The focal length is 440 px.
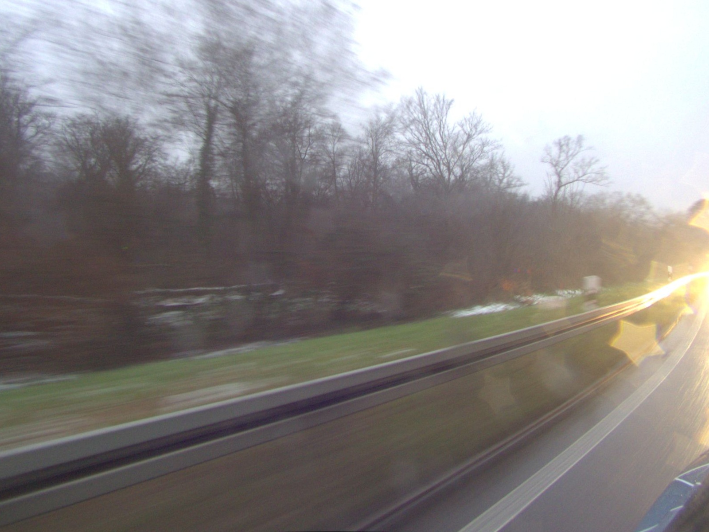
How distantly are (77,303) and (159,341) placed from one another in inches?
78.4

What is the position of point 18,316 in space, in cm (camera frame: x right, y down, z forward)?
(-583, 85, 740)

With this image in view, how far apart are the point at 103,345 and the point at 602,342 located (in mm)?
9198

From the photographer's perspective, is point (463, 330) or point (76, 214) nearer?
point (463, 330)

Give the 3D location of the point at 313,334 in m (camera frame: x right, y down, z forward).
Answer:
(-1.02, 1.64, 11.00)

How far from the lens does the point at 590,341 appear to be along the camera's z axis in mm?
7381

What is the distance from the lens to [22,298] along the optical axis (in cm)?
781

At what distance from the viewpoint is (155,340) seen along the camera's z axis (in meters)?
9.85

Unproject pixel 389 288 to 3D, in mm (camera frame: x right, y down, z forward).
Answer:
(1139, 726, 14587)

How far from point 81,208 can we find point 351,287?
6350mm

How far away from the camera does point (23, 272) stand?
7407mm

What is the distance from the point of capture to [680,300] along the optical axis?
15580 mm

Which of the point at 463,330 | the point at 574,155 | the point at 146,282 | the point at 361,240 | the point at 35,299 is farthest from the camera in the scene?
the point at 574,155

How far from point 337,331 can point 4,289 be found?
735cm

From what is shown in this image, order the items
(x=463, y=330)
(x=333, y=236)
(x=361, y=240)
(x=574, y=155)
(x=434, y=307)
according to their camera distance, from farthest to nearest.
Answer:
(x=574, y=155) > (x=434, y=307) > (x=361, y=240) > (x=333, y=236) > (x=463, y=330)

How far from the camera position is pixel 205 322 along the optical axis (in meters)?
10.4

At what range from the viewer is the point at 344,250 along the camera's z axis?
12.2 m

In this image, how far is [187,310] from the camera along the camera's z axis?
1038cm

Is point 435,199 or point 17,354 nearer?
point 17,354

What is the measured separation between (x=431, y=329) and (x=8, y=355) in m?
7.73

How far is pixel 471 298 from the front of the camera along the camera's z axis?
1892cm

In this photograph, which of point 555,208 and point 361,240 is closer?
point 361,240

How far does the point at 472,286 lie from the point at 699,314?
7.38m
